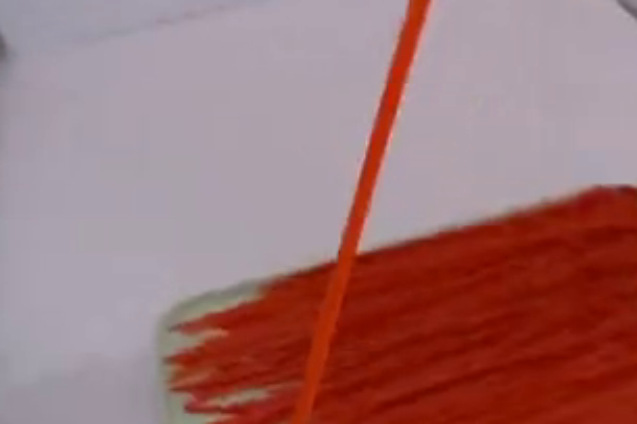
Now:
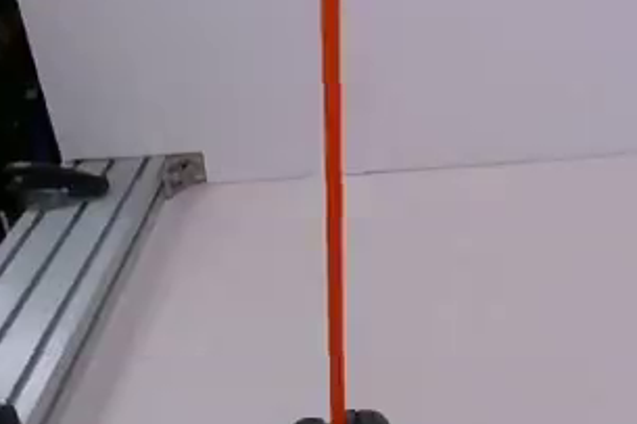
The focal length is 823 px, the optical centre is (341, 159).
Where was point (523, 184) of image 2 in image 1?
[324, 6]
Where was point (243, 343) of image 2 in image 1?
[100, 197]
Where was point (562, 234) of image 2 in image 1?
[370, 45]
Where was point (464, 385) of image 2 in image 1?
[317, 189]
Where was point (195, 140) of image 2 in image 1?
out of view
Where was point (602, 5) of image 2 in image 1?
out of view
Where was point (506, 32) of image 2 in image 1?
out of view
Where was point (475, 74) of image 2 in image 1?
out of view
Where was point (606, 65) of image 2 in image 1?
out of view
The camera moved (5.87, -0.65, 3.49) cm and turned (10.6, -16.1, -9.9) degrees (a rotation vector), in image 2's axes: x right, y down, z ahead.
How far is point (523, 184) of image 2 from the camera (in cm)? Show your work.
Match in image 1: (324, 6)
Lens distortion: small
Corrected for the turn = (324, 6) rotated by (-10.6, 16.1, 9.9) degrees = (572, 177)
Disparity in x = 572 - 523 = 49 px
Pixels from centre = 572 - 341 = 231 px
Depth = (focal length * move right - pixels from centre * move ahead) / disparity = (823 * 5.87 - 231 * 3.49) / 49 = (4831.01 - 806.19) / 49 = 4024.82 / 49 = 82.1 cm
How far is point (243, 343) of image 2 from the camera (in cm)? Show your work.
Match in image 1: (100, 197)
Lens distortion: small
Corrected for the turn = (100, 197) rotated by (-10.6, 16.1, 9.9) degrees = (319, 326)
Disparity in x = 319 - 243 = 76 px
Pixels from centre = 319 - 341 = -22 px
Depth = (focal length * move right - pixels from centre * move ahead) / disparity = (823 * 5.87 - (-22) * 3.49) / 76 = (4831.01 - (-76.78)) / 76 = 4907.79 / 76 = 64.6 cm
